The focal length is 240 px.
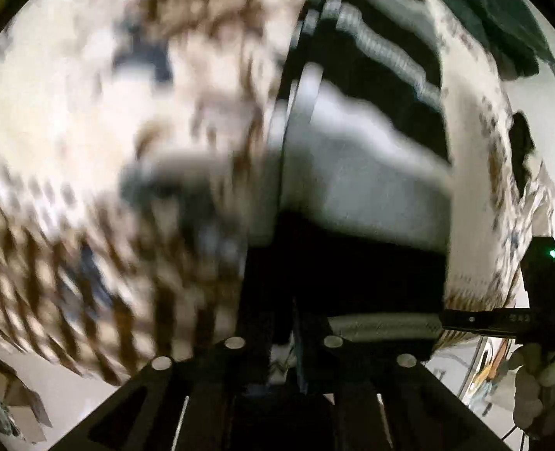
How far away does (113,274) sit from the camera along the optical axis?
122 millimetres

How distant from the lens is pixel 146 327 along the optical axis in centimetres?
12.9

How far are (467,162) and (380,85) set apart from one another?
22.2 cm

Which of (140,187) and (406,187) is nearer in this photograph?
(140,187)

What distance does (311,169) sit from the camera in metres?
0.156

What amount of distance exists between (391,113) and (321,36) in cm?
9.2

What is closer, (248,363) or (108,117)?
(248,363)

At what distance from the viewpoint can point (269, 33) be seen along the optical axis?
0.504 feet

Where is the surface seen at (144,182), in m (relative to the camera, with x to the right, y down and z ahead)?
(-0.081, -0.026, 0.128)

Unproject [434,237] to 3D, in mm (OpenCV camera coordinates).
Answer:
(152, 11, 194)

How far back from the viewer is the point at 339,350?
2.69 inches

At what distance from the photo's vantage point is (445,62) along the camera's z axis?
265 millimetres

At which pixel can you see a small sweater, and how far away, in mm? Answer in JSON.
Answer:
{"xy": [363, 187], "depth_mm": 168}

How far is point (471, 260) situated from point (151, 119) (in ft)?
1.382

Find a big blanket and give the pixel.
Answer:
[83, 98]

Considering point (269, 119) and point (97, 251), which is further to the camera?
point (269, 119)

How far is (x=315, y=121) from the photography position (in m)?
0.155

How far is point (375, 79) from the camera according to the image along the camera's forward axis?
16.9 cm
